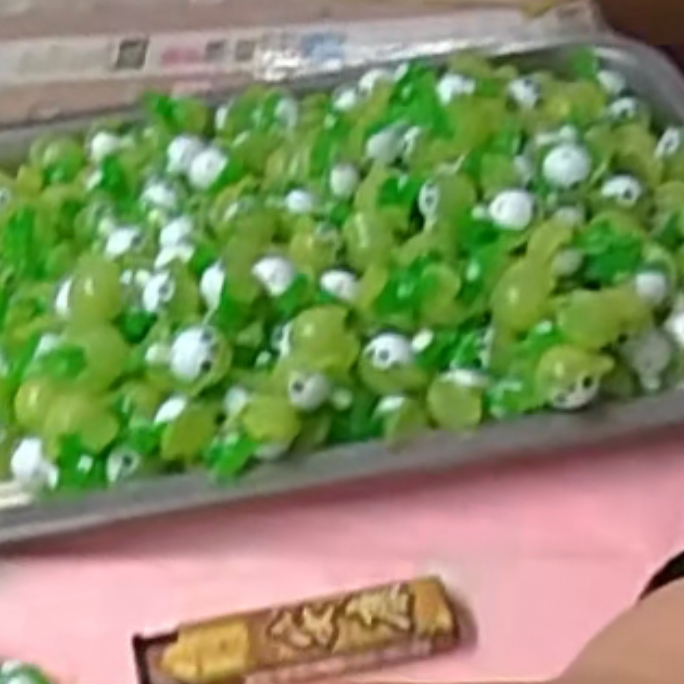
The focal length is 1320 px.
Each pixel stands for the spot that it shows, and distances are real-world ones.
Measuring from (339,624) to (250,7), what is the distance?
1.147ft

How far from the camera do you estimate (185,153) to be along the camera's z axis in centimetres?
45.6

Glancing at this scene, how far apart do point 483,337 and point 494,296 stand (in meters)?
0.013

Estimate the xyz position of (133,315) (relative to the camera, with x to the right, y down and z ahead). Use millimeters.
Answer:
(-62, -8, 385)

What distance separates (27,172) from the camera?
469 millimetres

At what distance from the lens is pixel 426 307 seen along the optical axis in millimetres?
395

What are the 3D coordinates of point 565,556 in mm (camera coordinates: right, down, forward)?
(59, 57, 360)

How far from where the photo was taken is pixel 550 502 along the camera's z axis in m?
0.372

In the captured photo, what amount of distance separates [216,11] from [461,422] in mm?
296

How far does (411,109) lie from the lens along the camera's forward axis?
1.426 feet

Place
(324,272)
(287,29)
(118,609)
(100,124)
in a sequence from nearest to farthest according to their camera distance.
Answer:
1. (118,609)
2. (324,272)
3. (100,124)
4. (287,29)

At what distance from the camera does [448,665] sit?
1.103ft

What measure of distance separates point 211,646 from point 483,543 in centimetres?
8.1

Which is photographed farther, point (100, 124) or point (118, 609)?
point (100, 124)

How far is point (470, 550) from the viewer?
360 millimetres

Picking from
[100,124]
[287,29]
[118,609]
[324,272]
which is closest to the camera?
[118,609]

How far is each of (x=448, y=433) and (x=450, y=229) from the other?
0.227 ft

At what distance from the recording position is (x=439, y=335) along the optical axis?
0.385m

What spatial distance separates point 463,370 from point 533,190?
7.4 centimetres

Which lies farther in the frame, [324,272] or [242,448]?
[324,272]

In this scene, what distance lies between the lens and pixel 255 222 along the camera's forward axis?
427 mm

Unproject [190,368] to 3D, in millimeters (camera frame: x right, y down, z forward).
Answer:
(-42, 7, 365)
